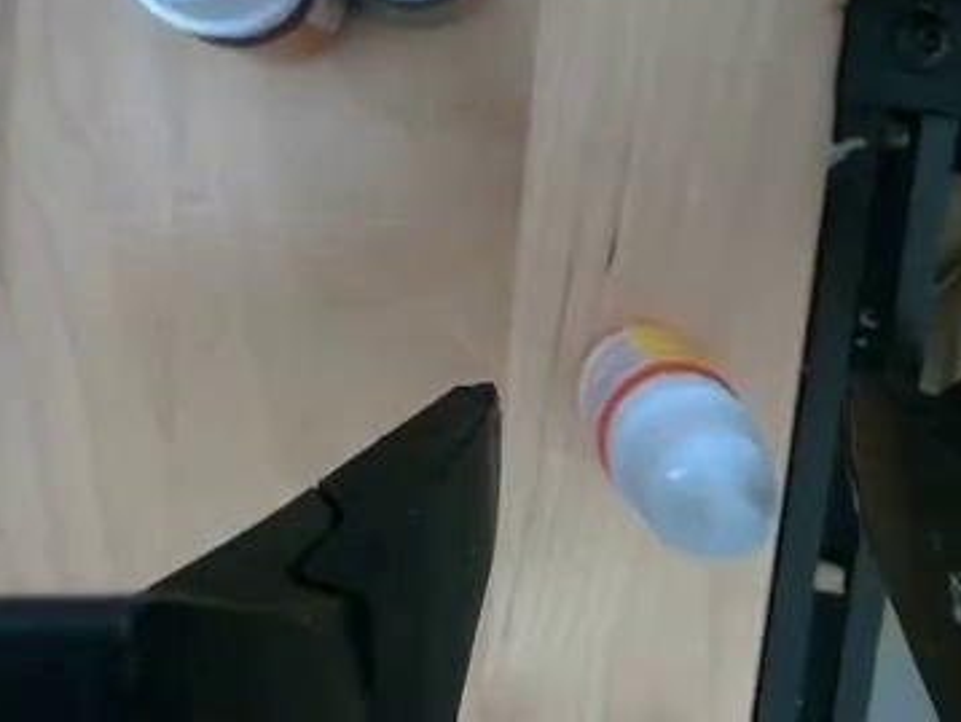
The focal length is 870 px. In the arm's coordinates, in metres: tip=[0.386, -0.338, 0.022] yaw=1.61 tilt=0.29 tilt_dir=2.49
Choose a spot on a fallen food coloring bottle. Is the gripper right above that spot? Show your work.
Fallen food coloring bottle: at (672, 446)
Going straight down, the gripper lands at: (666, 399)
Offset right in the image ≈ -0.005 m
Offset up in the image ≈ 0.000 m
Image right, in the arm's axes = (cos(yaw), sin(yaw)) = (cos(1.61), sin(1.61)) = (-0.039, 0.999)
Image up, in the arm's axes = (-sin(yaw), cos(yaw)) = (-0.999, -0.039)
Move = offset right * image right + offset up * image up = -0.005 * (-0.039, 0.999) + 0.000 * (-0.999, -0.039) = (0.000, -0.005) m
Goal = tip + move = (0.386, -0.338) + (0.000, -0.005) = (0.386, -0.343) m
Distance to move = sqrt(0.000^2 + (-0.005)^2) = 0.005 m
Lined up (within 0.02 m)? 0.005 < 0.02, so yes
